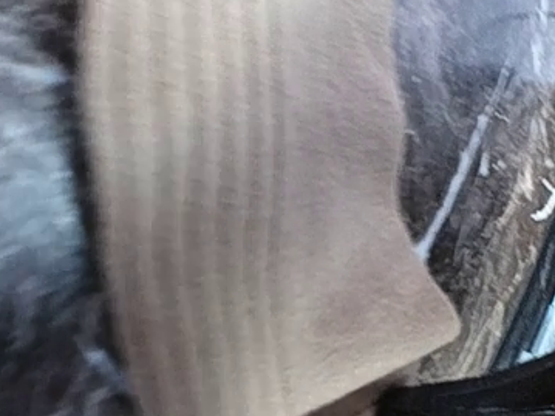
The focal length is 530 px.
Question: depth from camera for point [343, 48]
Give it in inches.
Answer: 4.1 inches

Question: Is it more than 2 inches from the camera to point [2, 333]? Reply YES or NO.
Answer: YES

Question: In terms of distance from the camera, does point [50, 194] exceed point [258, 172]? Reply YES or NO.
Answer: NO

